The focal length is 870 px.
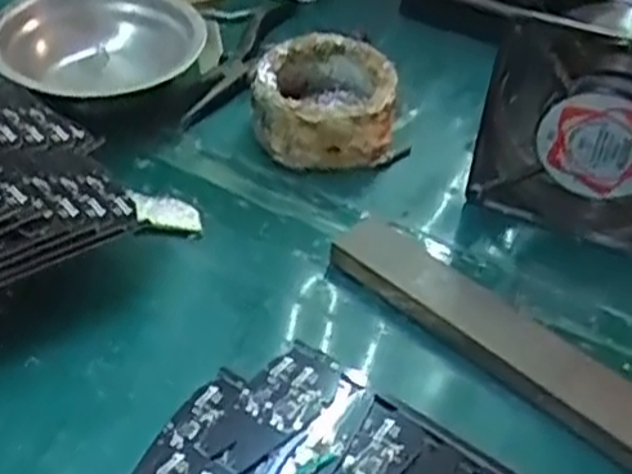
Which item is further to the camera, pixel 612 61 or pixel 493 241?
pixel 493 241

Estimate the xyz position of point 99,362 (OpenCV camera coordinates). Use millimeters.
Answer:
(-99, 57, 397)

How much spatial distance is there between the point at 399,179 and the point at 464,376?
0.140 metres

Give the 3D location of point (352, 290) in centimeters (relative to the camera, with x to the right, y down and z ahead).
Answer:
(1.8, 2.7, 43.6)

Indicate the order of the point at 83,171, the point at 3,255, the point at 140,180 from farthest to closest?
1. the point at 140,180
2. the point at 83,171
3. the point at 3,255

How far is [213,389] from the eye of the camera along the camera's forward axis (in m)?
0.386

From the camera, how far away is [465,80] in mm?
599

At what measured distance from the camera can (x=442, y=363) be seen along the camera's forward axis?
1.344 ft

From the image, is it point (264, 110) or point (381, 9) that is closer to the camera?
point (264, 110)

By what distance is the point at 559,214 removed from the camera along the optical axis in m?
0.471

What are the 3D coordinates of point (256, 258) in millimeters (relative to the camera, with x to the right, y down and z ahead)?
(-30, 11, 444)

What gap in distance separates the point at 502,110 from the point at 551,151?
0.125ft

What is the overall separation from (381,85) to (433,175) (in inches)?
2.36

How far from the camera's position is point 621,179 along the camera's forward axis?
45.2cm

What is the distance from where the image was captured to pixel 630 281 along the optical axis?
0.457 meters

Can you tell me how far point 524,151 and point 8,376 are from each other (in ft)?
0.974

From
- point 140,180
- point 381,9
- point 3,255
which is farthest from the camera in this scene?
point 381,9

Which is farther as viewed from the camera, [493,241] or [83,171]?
[493,241]

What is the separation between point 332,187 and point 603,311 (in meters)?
0.157

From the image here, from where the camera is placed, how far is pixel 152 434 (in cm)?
36.9

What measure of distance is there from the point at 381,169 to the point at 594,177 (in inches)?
4.66

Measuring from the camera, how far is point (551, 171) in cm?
45.7

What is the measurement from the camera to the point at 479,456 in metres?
0.367
